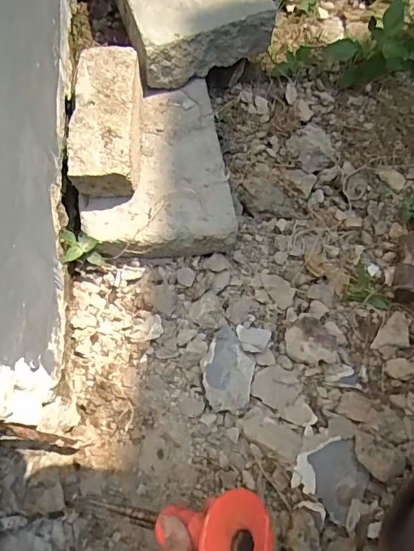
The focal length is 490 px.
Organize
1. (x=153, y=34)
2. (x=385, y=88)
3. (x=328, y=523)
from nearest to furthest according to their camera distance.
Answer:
(x=328, y=523)
(x=153, y=34)
(x=385, y=88)

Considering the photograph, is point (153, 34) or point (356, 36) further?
point (356, 36)

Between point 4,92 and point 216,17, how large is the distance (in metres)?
0.336

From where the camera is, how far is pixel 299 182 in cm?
69.8

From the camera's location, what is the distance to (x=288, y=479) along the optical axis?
55.3 cm

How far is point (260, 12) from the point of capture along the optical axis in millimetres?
658

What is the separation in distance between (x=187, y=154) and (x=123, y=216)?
0.124 meters

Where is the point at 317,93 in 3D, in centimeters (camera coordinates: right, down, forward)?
(17.7, -29.5, 77.6)

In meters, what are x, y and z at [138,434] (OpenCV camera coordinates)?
(-0.090, 0.204, 0.638)

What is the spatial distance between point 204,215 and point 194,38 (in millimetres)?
243

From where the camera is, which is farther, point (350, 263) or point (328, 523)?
point (350, 263)

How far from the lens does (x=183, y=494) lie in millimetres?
588

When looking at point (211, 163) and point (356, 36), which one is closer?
point (211, 163)

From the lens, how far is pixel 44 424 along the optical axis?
21.90 inches

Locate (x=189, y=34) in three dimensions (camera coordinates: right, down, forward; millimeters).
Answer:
(-24, -322, 629)

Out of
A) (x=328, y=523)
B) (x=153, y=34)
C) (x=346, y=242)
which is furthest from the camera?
(x=346, y=242)

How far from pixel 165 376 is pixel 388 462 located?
0.877ft

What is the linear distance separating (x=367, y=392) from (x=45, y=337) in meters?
0.389

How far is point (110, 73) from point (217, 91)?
0.224m

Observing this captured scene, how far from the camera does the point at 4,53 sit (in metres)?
0.448

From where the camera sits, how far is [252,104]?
2.516ft

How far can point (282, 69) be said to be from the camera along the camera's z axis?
768 mm

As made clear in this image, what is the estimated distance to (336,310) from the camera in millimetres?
661
